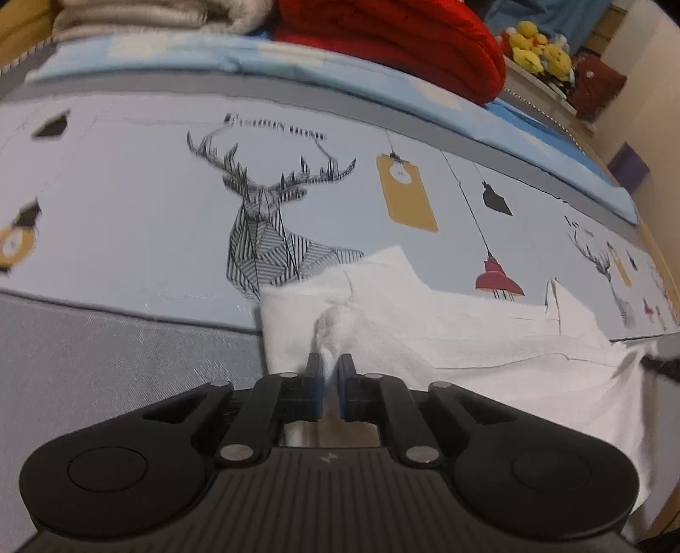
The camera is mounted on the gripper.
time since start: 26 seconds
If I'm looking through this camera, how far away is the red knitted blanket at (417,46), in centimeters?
53.4cm
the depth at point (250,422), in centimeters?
7.3cm
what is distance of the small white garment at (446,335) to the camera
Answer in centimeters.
23.3cm
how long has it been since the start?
26 seconds
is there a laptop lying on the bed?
no, there isn't
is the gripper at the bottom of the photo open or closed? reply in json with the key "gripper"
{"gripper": "closed"}
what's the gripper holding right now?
a white piece of fabric
